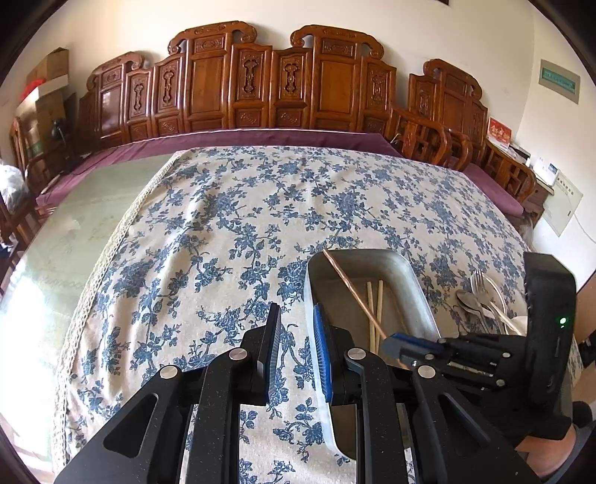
Estimate the camera's range to the spot at pixel x=406, y=233. -> About 37.1 cm
The spot at pixel x=314, y=265 or the spot at pixel x=471, y=167: which one is nearer the camera? -> The spot at pixel x=314, y=265
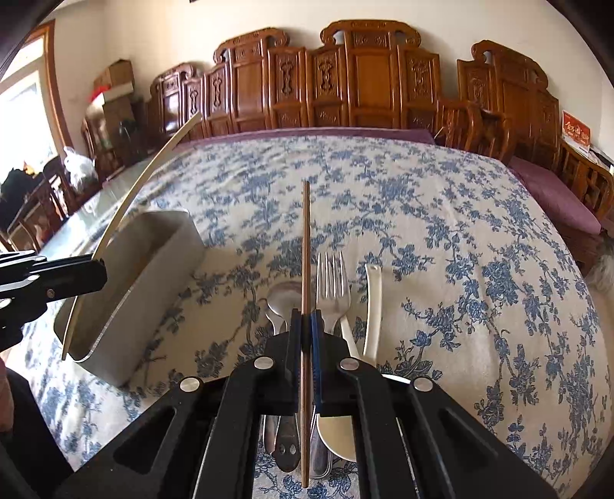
Estimate the camera's range to the spot at pixel x=220, y=243. -> About 28.4 cm
The spot at pixel x=456, y=195 or the spot at pixel x=218, y=192: which one is nearer the camera? -> The spot at pixel x=456, y=195
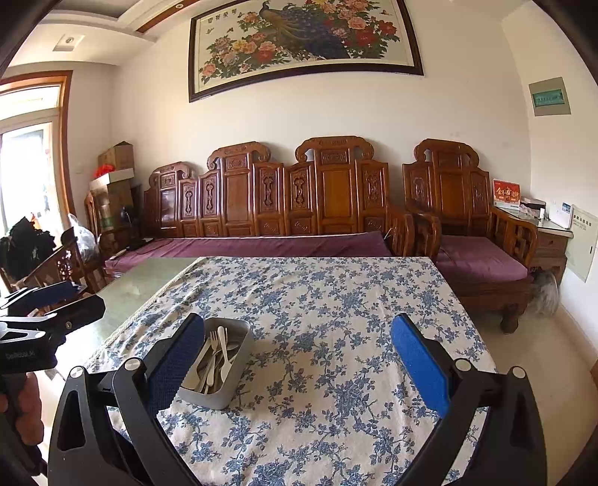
Estimate the camera's range to the spot at pixel x=363, y=131. -> About 135.9 cm
The spot at pixel x=458, y=246 or the spot at pixel x=198, y=178: which one is nearer the camera? -> The spot at pixel x=458, y=246
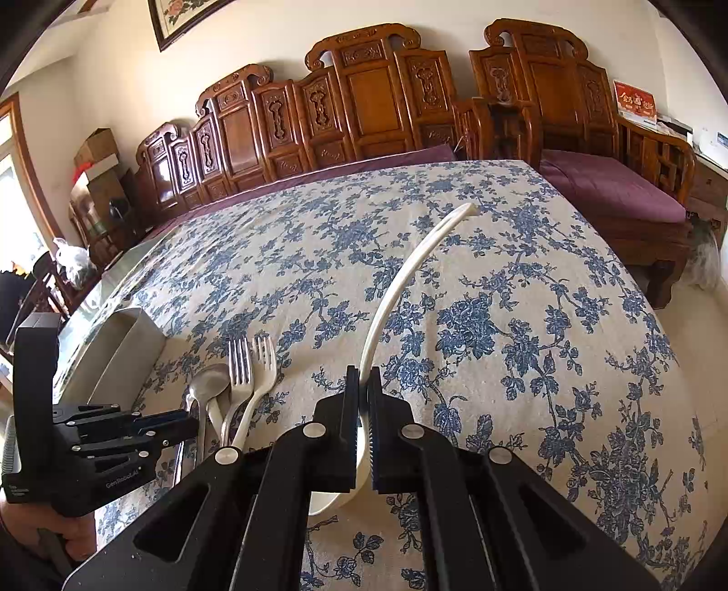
Estimate the camera's range to the spot at pixel x=156, y=183. -> About 140.2 cm
The spot at pixel x=574, y=236 or the spot at pixel x=202, y=306: which one is nearer the camera? -> The spot at pixel x=574, y=236
